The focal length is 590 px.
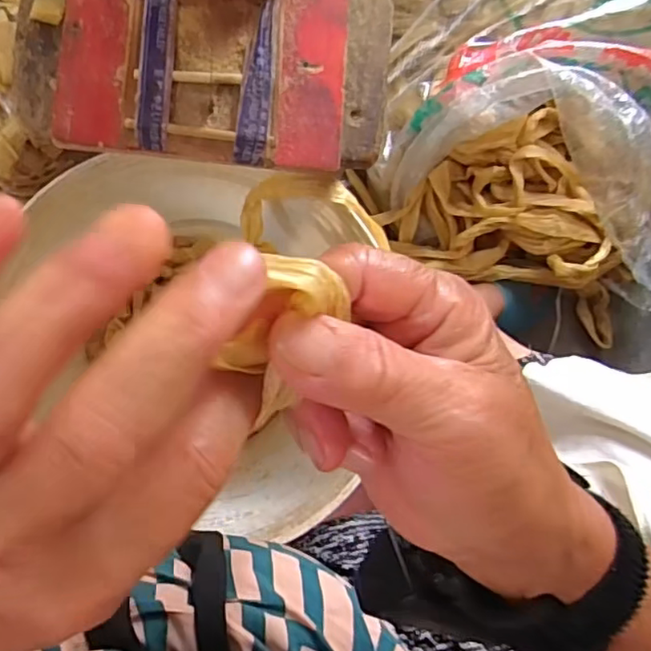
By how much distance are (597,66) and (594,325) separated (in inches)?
14.28

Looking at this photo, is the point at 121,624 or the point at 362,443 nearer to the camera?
the point at 362,443

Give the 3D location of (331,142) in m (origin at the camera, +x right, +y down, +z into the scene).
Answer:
(0.003, -0.111, 0.348)

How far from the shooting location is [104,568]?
0.137 m

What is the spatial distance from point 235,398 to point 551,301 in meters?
0.758

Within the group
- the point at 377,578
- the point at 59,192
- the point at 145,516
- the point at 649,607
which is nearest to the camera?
the point at 145,516

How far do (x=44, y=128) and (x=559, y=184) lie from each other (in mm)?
635

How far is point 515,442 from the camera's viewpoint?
0.172 meters

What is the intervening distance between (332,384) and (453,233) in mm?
624

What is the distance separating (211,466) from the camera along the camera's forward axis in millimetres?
146

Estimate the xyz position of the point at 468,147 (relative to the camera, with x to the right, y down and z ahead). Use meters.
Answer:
(0.162, -0.206, 0.679)

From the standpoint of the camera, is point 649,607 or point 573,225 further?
point 573,225

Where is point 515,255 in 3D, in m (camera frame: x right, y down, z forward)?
(0.253, -0.096, 0.812)

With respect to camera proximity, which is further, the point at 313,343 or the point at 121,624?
the point at 121,624

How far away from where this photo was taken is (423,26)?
0.717 m

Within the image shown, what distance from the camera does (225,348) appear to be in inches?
5.83

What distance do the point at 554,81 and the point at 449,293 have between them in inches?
20.64

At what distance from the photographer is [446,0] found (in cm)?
71.0

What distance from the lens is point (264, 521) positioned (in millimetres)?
446

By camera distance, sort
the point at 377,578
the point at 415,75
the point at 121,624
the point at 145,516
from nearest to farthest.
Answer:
1. the point at 145,516
2. the point at 377,578
3. the point at 121,624
4. the point at 415,75

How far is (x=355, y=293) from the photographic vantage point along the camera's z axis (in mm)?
170

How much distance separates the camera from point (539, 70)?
24.09 inches

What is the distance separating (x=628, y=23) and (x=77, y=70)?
645mm
